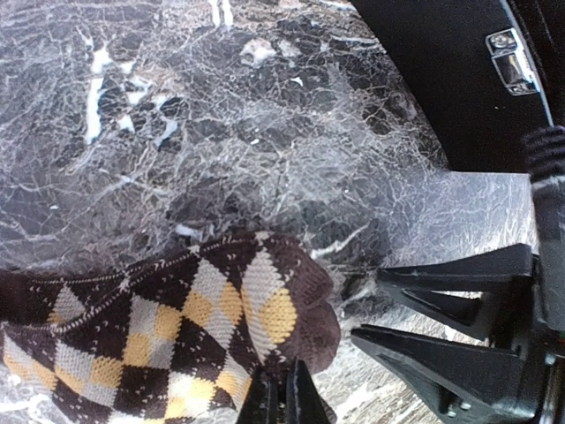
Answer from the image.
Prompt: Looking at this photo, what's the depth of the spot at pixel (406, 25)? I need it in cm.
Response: 12.2 centimeters

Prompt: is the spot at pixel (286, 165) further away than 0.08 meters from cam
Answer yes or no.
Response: yes

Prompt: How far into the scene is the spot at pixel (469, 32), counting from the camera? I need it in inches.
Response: 3.9 inches

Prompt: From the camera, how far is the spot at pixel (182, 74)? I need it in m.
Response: 0.109 meters

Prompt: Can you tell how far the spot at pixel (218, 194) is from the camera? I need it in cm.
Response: 12.1 centimeters

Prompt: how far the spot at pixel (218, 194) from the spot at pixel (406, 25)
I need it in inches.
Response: 4.9 inches

